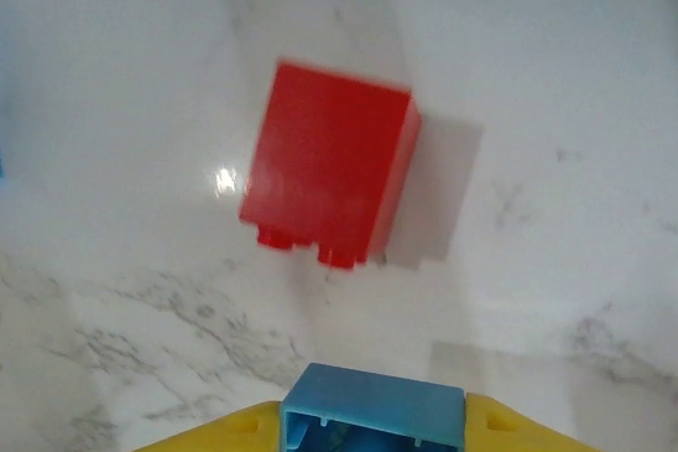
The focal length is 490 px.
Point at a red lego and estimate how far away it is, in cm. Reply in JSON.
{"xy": [338, 135], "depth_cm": 10.8}
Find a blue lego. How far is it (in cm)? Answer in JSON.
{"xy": [371, 442], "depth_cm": 8.5}
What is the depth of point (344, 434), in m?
0.090
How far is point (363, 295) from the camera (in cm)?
14.1
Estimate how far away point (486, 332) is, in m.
0.134
